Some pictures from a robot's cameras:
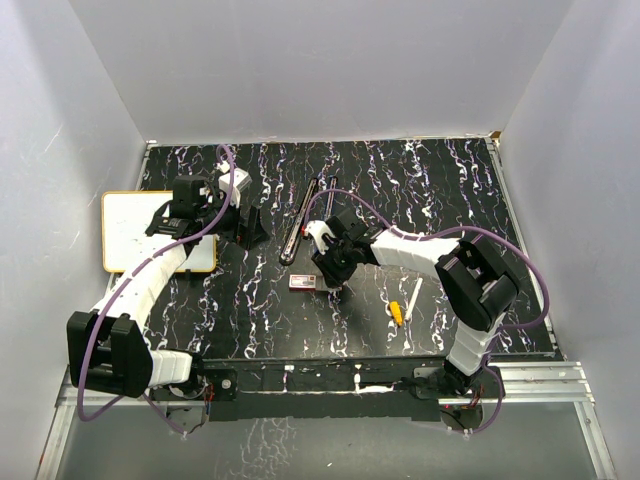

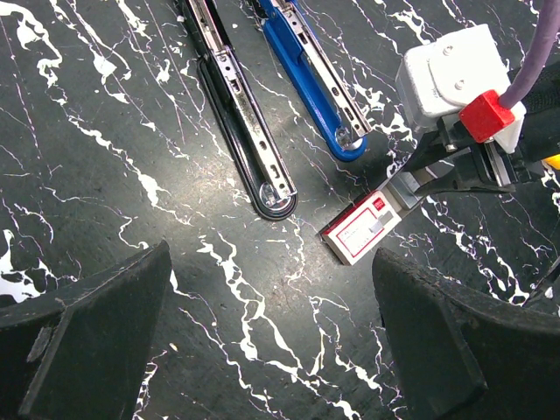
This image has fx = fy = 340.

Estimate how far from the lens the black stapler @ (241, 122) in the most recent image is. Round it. Approximately 29 cm.
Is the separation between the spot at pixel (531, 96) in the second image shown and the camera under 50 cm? Yes
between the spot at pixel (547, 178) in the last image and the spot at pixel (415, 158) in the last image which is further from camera My answer is the spot at pixel (547, 178) in the last image.
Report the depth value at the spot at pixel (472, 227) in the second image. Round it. I'd say 36 cm.
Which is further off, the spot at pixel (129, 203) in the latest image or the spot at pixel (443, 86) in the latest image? The spot at pixel (129, 203) in the latest image sits farther back.
